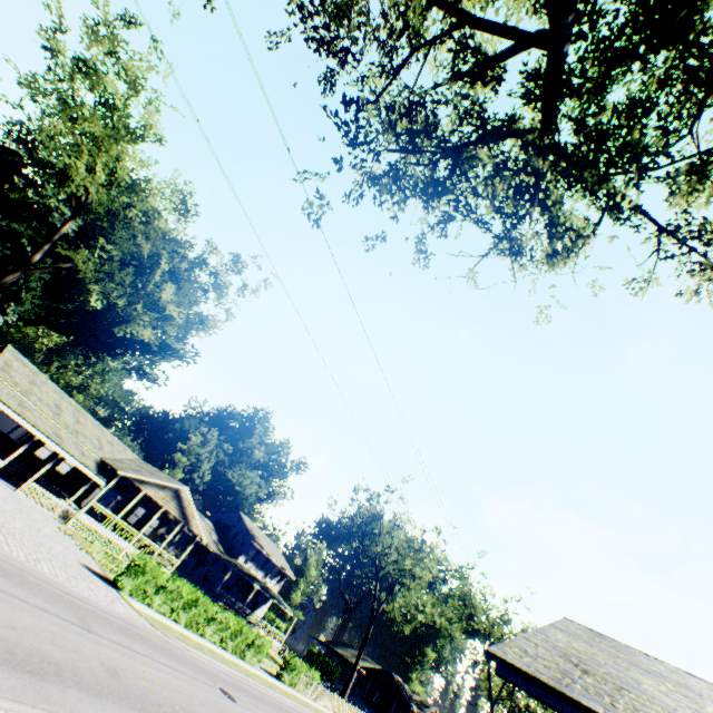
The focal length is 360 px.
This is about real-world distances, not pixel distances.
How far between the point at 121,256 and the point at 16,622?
49.8 meters

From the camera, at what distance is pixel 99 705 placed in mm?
8641

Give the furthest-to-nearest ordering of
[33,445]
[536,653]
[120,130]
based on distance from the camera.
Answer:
[33,445] → [120,130] → [536,653]

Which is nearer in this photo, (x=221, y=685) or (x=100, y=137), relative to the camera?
(x=221, y=685)

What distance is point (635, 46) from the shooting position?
21.4ft

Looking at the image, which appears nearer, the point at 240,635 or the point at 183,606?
the point at 183,606

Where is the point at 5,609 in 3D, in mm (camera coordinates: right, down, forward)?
(-9413, 6787, 9547)

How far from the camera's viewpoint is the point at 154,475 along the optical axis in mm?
30969

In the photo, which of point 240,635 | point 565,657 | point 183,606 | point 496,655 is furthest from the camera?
point 240,635

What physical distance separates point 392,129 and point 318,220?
9.18 feet

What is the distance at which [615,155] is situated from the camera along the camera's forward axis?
7.39 meters

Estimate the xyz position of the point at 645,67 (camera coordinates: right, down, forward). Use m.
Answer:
(5.11, -5.11, 6.30)

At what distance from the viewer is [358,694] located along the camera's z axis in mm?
58344

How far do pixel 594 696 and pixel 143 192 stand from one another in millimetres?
25790

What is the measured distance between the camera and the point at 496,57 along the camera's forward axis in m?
7.20

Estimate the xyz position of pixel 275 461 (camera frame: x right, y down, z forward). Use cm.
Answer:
(-1660, 2163, 7325)

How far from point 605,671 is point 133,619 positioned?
65.1 ft

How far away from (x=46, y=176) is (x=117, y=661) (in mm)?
22054

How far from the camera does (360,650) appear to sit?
4038 centimetres

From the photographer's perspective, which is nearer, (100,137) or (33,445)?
(100,137)

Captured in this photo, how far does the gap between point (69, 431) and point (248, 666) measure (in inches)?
872

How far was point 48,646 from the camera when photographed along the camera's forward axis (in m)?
9.41

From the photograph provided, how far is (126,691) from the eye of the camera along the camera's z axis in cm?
1020
